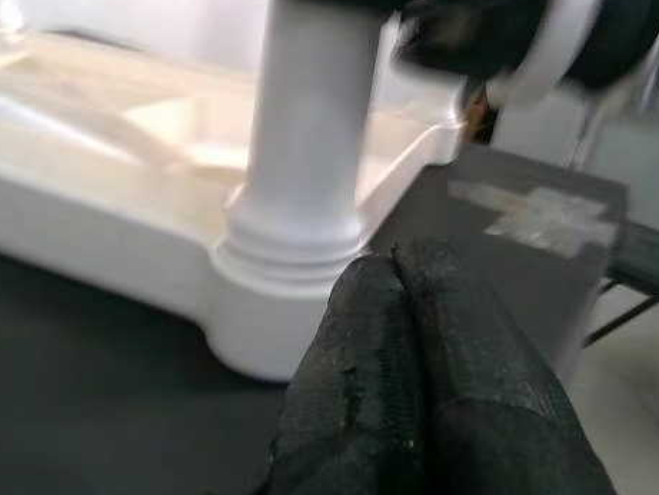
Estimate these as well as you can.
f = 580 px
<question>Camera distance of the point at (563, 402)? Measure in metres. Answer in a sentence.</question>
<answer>The camera is separated from the point at (563, 402) by 0.062 m.</answer>
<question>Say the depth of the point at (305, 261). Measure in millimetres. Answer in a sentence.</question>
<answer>Seen from the camera, the point at (305, 261) lies at a depth of 234 mm.</answer>
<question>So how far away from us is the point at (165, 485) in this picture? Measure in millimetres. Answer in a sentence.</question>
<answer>In this image, the depth of the point at (165, 485) is roughly 192 mm.</answer>
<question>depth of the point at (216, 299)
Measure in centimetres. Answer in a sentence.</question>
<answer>In this image, the depth of the point at (216, 299) is roughly 25.0 cm.</answer>
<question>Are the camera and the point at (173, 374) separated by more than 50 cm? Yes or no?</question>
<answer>no</answer>
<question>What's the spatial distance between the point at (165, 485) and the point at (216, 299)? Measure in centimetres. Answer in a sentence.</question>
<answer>The Euclidean distance from the point at (165, 485) to the point at (216, 299) measures 8.0 cm.</answer>
